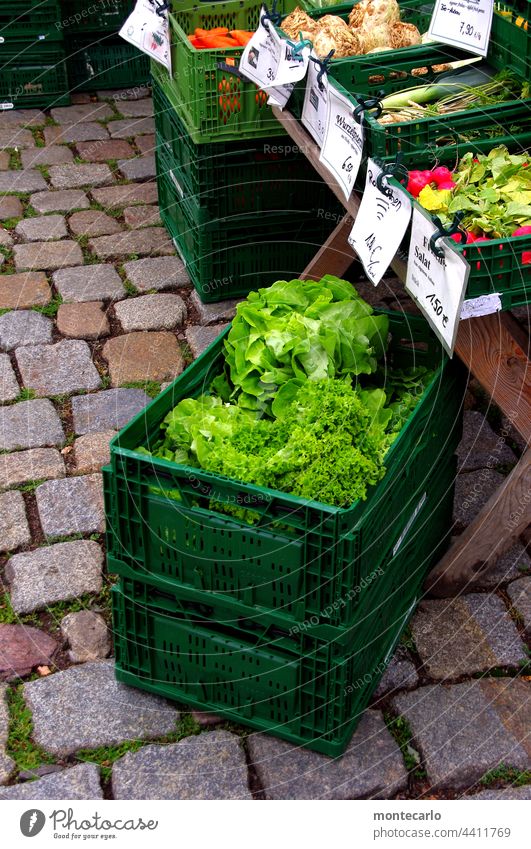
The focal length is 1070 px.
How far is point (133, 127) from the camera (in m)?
6.816
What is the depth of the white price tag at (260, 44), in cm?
410.9
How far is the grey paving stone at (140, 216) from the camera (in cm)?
588.3
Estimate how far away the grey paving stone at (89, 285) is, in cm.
530.9
